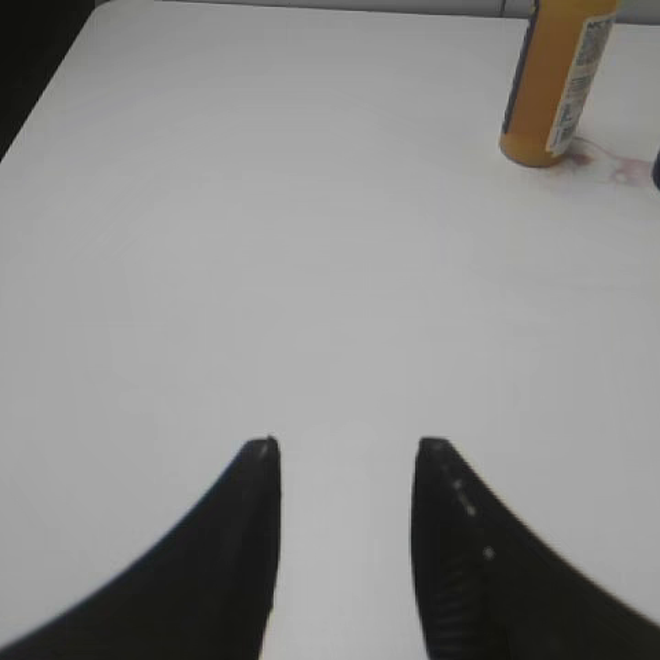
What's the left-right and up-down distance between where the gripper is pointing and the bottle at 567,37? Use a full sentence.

The gripper is lined up with the bottle at 567,37 once it moves 14.1 cm to the right and 8.3 cm up.

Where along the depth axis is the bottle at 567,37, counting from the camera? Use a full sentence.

The distance from the camera to the bottle at 567,37 is 42.5 cm.

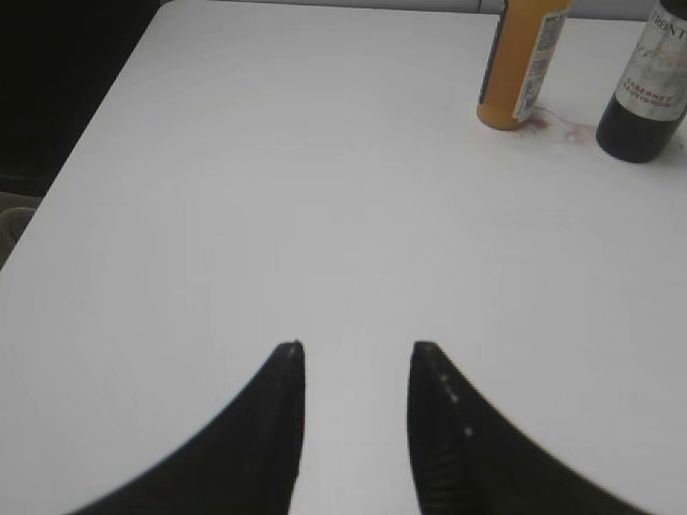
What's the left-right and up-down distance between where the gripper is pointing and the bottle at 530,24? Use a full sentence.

The gripper is lined up with the bottle at 530,24 once it moves 14.2 cm to the right and 8.7 cm up.

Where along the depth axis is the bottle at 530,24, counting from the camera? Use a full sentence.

The distance from the camera to the bottle at 530,24 is 42.2 cm.

